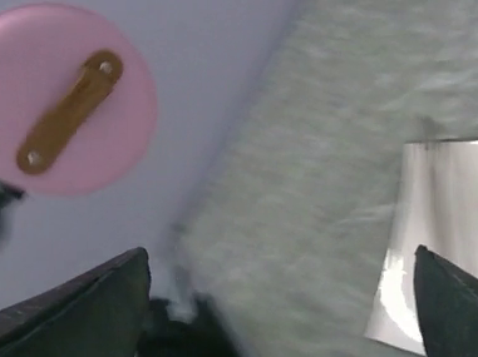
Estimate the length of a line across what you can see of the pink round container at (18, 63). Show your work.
Actual span ≈ 10.4 cm
Edge pixels: (51, 4), (51, 193)
Apparent span = 193 − 4 = 189 px
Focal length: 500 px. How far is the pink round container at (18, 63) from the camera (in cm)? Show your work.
Distance = focal length × actual span / apparent span = 500 × 10.4 / 189 = 27.5 cm
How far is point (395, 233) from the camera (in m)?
0.54
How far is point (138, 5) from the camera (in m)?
0.74
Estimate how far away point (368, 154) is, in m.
0.61
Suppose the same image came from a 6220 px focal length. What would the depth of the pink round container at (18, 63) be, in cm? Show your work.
Distance = focal length × actual span / apparent span = 6220 × 10.4 / 189 = 342.3 cm
